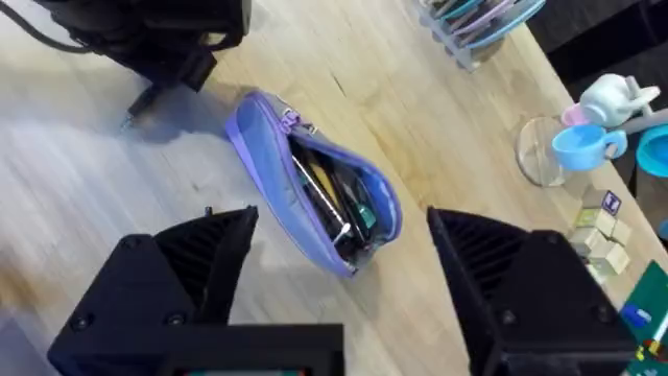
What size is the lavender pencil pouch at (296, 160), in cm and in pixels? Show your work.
Real size: about 21.0 cm
Edge pixels: (243, 99), (375, 250)
Size in the image = sqrt((375 - 243)^2 + (250 - 99)^2) = 201 px
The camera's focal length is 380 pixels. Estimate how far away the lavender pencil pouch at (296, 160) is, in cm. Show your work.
Distance from the camera = focal length * real size / size in the image = 380 * 21.0 / 201 = 39.7 cm
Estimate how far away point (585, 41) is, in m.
1.277
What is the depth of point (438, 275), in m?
0.483
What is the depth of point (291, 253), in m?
0.436
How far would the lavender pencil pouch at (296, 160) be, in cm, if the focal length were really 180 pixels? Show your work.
Distance from the camera = focal length * real size / size in the image = 180 * 21.0 / 201 = 18.8 cm
